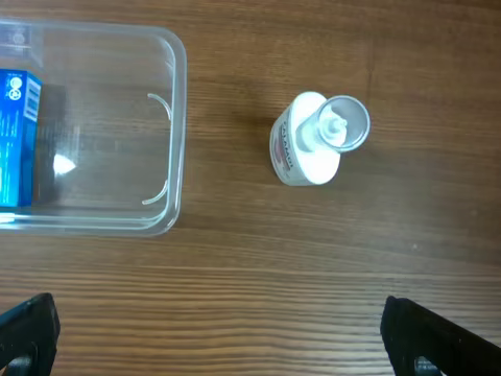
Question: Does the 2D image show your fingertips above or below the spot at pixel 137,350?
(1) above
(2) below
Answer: 1

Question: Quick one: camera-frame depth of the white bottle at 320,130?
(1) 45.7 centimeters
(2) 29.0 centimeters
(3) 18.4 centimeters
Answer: 3

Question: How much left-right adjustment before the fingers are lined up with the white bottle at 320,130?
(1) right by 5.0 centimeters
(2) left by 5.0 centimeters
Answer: 1

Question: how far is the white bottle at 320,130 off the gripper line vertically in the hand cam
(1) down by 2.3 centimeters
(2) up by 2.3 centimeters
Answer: 2

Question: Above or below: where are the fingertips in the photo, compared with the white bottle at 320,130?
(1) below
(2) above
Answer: 1

